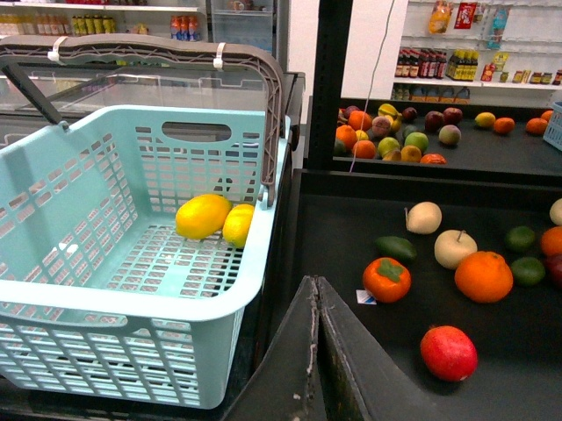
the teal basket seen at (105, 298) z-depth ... 204 millimetres
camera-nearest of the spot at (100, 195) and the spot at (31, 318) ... the spot at (31, 318)
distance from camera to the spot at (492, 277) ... 637 millimetres
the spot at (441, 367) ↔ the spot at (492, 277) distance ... 225 millimetres
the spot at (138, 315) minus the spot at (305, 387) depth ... 136 millimetres
